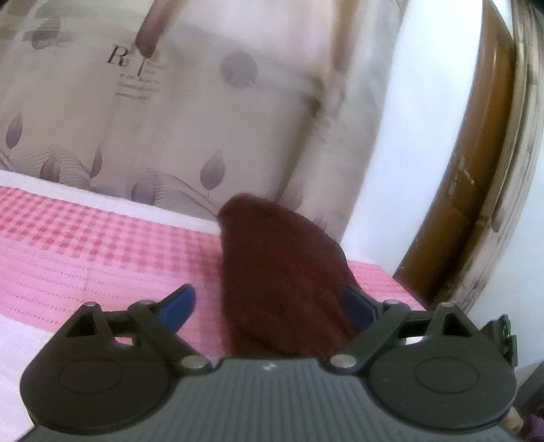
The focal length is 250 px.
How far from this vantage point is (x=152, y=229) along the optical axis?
1.411 feet

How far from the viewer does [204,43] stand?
0.386m

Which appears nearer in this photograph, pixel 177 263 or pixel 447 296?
pixel 177 263

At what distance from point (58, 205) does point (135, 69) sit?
0.285 m

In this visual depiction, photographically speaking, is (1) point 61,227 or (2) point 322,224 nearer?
(1) point 61,227

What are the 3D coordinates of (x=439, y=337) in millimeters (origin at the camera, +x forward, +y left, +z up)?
(63, -54, -35)

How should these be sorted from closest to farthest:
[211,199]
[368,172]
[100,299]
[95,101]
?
[100,299] → [95,101] → [211,199] → [368,172]

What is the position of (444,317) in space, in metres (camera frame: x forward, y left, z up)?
(0.074, -0.065, -0.033)

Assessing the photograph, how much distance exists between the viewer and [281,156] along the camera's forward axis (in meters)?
0.566

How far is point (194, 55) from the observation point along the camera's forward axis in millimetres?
393

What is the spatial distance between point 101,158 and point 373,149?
2.148 ft

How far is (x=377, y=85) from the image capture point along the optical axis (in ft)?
1.810

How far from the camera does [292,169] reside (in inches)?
23.06

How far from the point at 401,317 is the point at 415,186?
2.712 feet

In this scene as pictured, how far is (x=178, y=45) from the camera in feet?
1.201

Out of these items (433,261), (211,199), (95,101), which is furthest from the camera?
(433,261)

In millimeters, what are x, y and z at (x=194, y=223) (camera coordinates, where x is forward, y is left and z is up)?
(528, 157, 9)

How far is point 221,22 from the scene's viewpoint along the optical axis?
37.3 cm

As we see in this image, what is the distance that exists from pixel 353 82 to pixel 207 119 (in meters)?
0.357

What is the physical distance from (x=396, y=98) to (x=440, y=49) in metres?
0.337

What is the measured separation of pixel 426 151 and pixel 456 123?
221 millimetres

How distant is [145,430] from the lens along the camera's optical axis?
0.114 ft

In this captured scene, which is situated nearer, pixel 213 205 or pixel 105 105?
pixel 105 105
